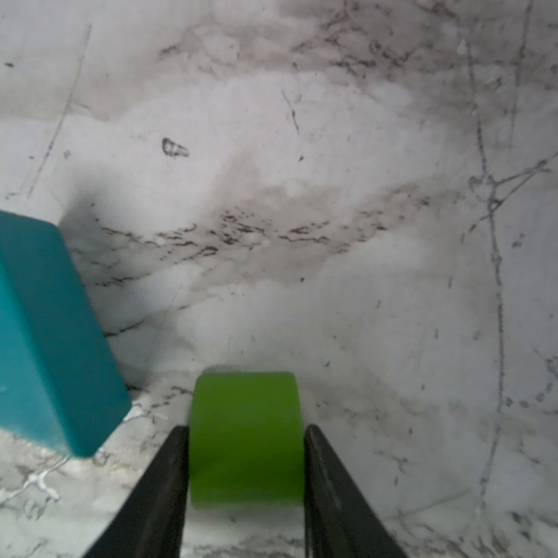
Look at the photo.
The teal triangle at (18, 333) within 3 centimeters of the fingers' ends? (Y/N)

N

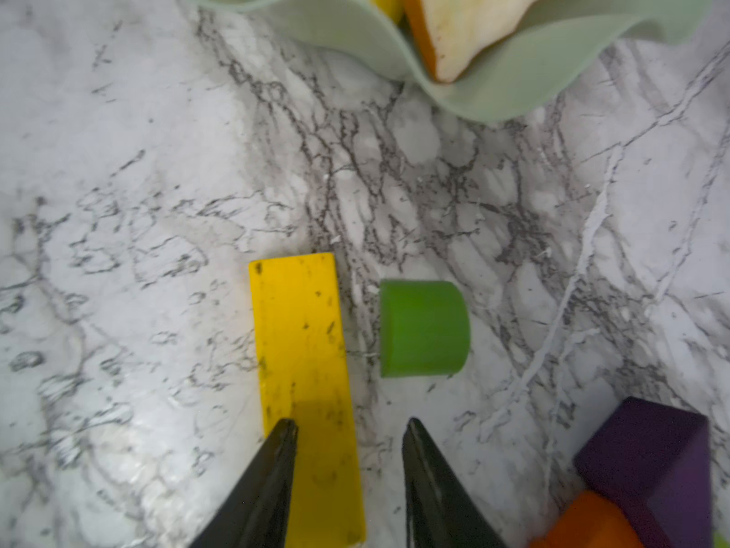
The orange block at (588, 521) within 22 centimeters of the fingers' ends? (Y/N)

Y

